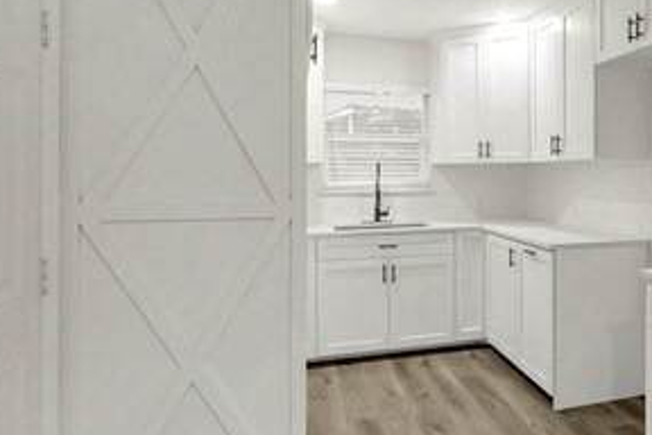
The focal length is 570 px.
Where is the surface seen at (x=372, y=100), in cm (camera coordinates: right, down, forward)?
(41, -95, 459)

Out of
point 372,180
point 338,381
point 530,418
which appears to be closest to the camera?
point 530,418

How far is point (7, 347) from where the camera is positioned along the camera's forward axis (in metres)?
1.87

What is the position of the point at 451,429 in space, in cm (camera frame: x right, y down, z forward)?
(69, 109, 302)

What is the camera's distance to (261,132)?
2195 mm

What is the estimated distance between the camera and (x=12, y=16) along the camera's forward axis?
179 centimetres

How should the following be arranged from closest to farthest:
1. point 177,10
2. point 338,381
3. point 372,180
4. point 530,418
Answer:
point 177,10
point 530,418
point 338,381
point 372,180

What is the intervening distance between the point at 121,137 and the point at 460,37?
287 cm

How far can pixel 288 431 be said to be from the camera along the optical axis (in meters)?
2.30

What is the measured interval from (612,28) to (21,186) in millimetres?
2684

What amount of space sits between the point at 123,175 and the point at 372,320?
7.80 feet

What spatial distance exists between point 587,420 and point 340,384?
1532 millimetres

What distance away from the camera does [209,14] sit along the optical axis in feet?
6.97

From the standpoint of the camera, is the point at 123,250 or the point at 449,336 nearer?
the point at 123,250

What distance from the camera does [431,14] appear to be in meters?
3.81

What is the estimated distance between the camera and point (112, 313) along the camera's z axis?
220 centimetres

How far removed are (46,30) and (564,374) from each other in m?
2.83

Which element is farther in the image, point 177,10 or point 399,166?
point 399,166

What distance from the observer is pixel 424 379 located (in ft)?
12.2

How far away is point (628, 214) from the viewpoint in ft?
10.8

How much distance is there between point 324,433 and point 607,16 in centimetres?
269

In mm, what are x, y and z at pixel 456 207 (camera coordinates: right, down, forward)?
(1122, -89, 4687)
